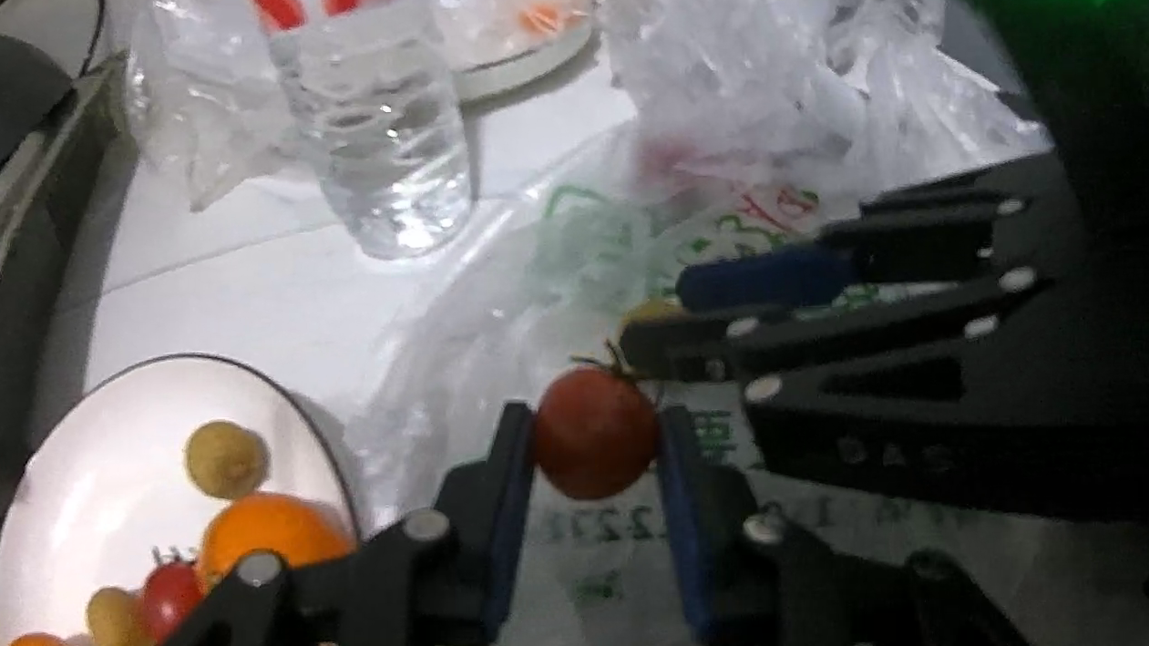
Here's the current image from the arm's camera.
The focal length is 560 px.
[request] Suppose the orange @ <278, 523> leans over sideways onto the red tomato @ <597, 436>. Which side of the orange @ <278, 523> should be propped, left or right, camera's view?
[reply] Right.
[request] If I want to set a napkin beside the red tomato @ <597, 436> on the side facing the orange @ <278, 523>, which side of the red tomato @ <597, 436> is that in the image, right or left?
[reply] Left.
